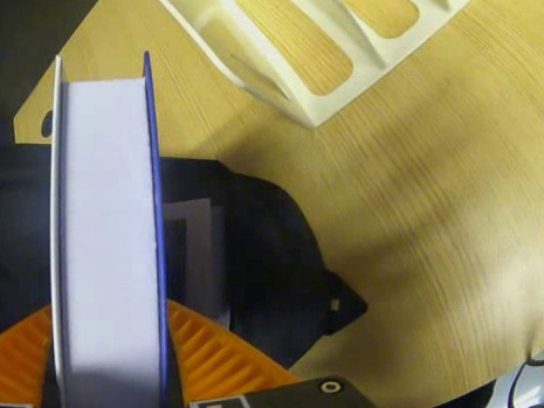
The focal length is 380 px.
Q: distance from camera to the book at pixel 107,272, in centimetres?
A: around 10.3 centimetres
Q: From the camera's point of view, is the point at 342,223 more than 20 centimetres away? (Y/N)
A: Y
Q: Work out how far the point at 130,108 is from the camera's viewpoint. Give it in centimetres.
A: around 11.6 centimetres
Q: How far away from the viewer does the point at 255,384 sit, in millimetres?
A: around 96 millimetres
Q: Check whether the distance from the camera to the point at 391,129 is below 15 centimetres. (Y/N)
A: N
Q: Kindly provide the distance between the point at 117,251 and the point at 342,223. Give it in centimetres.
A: around 23.3 centimetres
